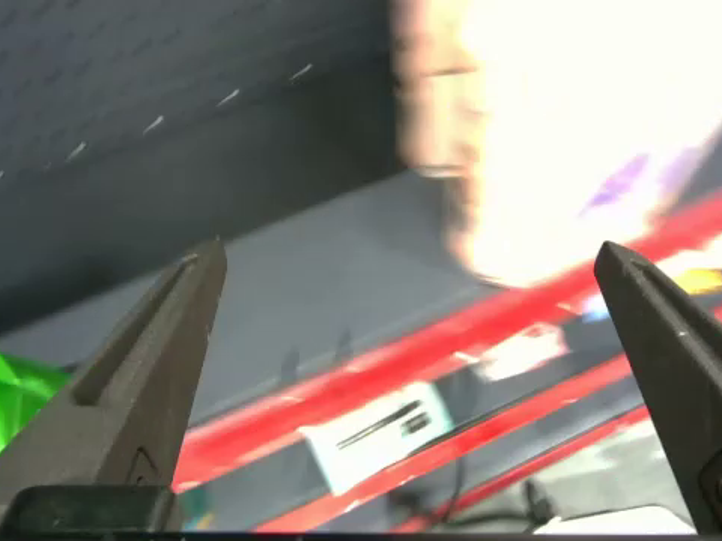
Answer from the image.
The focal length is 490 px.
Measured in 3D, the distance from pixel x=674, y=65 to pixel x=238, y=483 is 67 centimetres.
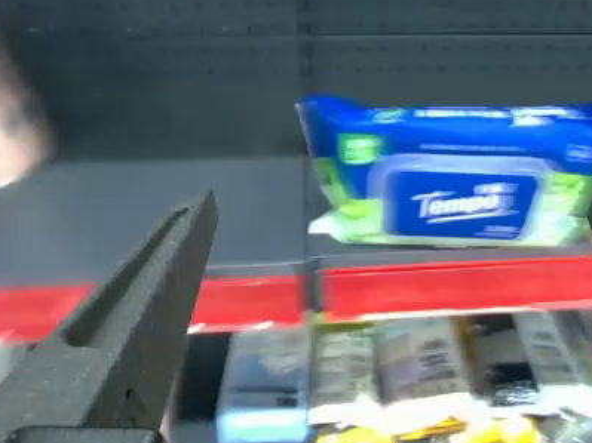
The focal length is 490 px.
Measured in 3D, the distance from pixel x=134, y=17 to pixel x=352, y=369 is 53 centimetres.
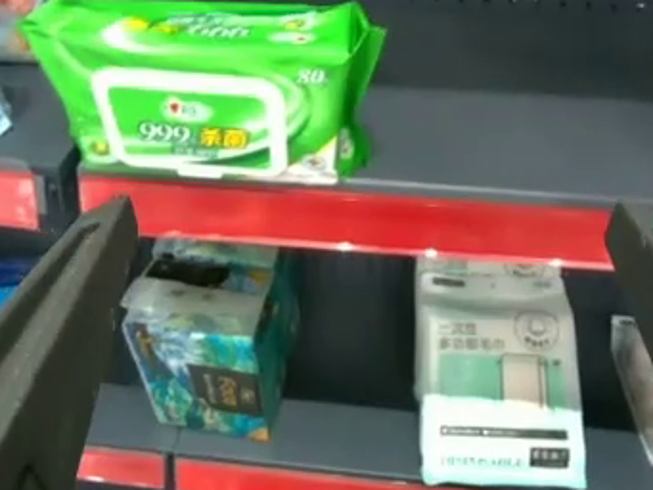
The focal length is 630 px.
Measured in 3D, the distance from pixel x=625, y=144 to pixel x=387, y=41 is 23 centimetres.
